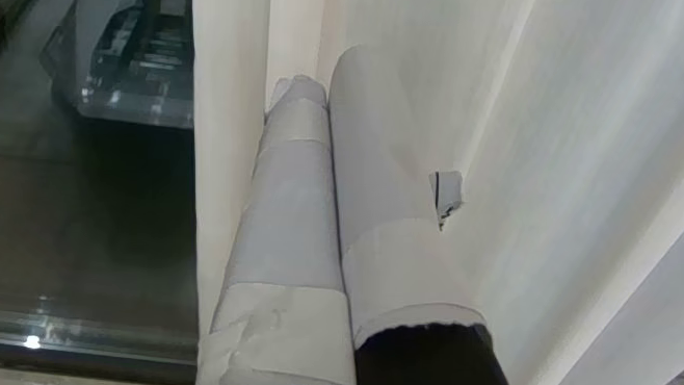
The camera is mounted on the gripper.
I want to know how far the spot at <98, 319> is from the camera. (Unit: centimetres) Around 115 centimetres
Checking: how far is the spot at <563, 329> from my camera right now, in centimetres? Around 79 centimetres
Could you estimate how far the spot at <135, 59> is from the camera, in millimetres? Around 745 millimetres
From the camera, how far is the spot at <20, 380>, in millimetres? Around 1194 millimetres
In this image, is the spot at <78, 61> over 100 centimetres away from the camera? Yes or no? No
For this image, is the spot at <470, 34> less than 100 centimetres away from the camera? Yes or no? Yes
